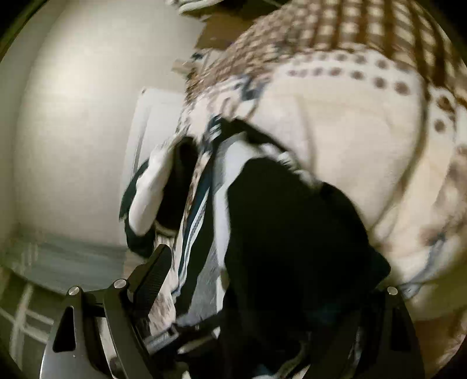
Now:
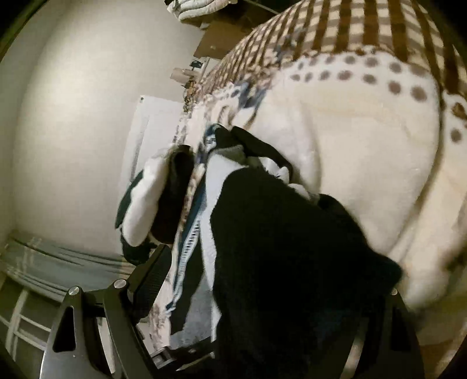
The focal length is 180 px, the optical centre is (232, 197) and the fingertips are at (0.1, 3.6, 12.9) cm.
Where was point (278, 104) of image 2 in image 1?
[277, 97]
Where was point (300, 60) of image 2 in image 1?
[297, 56]
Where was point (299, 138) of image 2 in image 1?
[295, 128]
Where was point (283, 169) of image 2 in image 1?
[285, 154]
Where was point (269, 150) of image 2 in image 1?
[269, 139]
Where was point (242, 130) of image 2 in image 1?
[244, 120]
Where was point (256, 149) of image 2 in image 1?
[259, 137]
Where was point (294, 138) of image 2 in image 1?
[291, 129]
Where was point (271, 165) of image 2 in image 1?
[272, 151]
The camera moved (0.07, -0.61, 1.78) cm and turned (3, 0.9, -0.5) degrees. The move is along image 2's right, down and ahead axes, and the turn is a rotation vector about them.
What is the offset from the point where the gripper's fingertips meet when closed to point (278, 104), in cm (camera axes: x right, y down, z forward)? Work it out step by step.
In image 1: (277, 97)
Lens distortion: too large to triangulate
Estimated depth ~ 16.9 cm
Right of the camera ~ 5.0 cm
Down from the camera ~ -10.0 cm
From the fingertips = (right, down, depth) - fingertips = (5.0, -10.0, 16.9) - (0.1, 3.6, 12.9) = (4.9, -13.6, 4.0) cm
Would the fingertips close on that exact spot? no
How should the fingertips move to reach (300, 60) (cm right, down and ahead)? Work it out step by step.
In image 1: (297, 56)
Lens distortion: too large to triangulate
Estimated depth ~ 14.4 cm
Right of the camera ~ 7.5 cm
Down from the camera ~ -15.2 cm
From the fingertips = (right, down, depth) - fingertips = (7.5, -15.2, 14.4) - (0.1, 3.6, 12.9) = (7.4, -18.8, 1.5) cm
Would the fingertips close on that exact spot? no
